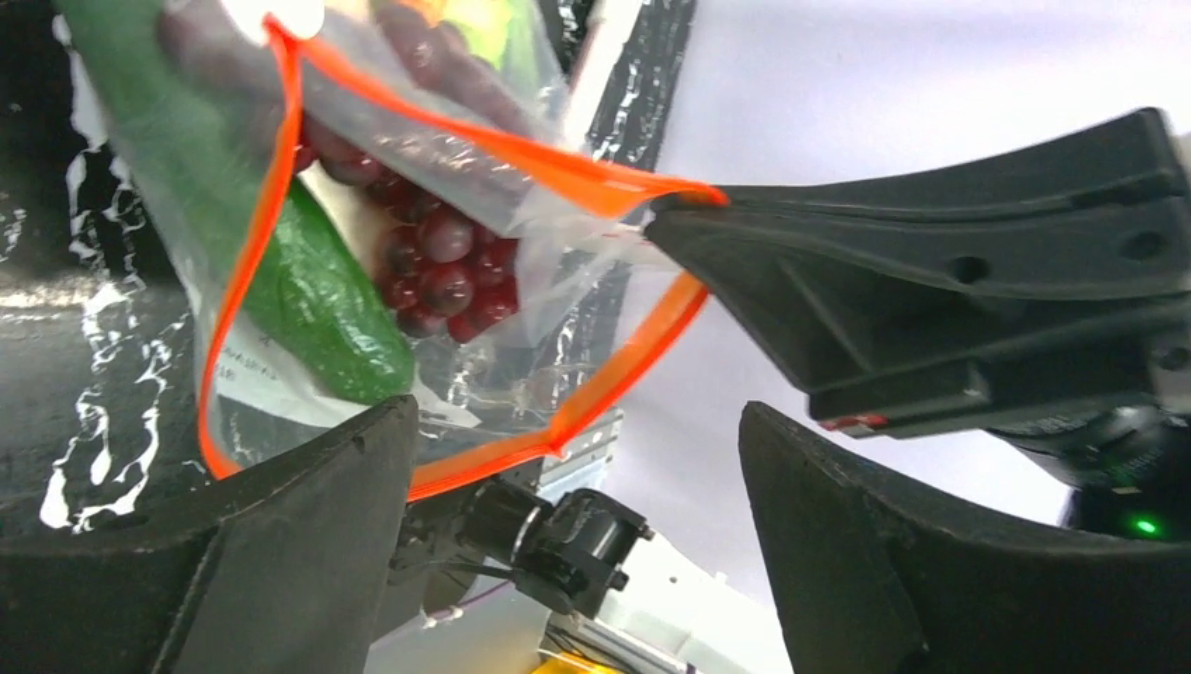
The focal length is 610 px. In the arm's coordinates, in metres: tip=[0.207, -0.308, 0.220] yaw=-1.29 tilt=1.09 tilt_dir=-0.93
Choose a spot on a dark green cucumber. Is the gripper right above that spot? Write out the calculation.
Dark green cucumber: pixel (312, 302)
Going straight down, the gripper lands at: (266, 304)
Error right in the image ≈ 0.009 m
Error up in the image ≈ -0.001 m
Image right, in the arm's axes = (cos(yaw), sin(yaw)) = (cos(-1.29), sin(-1.29)) = (0.277, -0.961)
Image up, in the arm's axes = (-sin(yaw), cos(yaw)) = (0.961, 0.277)
Move = error right × image right + error up × image up = 0.009 × (0.277, -0.961) + (-0.001) × (0.961, 0.277) = (0.002, -0.009) m
Goal = tip + move = (0.207, -0.308) + (0.002, -0.009) = (0.209, -0.317) m
Length of the move = √(0.002² + (-0.009)²) = 0.009 m
Lined up (within 0.02 m)? 0.009 < 0.02, so yes
